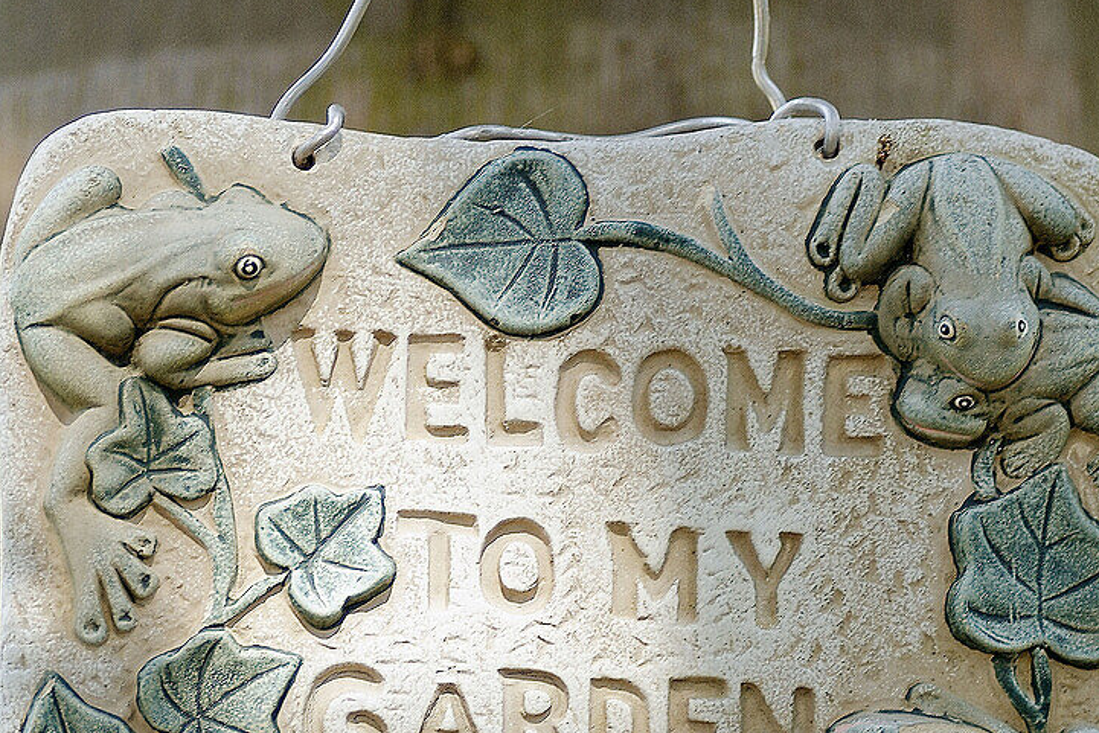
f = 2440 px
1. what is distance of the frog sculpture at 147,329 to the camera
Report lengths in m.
0.419
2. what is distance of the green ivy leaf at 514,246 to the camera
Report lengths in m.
0.418
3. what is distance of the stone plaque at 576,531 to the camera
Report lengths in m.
0.415
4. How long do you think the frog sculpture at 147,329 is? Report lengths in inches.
3.3
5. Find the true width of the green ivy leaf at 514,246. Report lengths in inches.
1.3
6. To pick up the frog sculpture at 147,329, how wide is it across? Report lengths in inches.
1.8
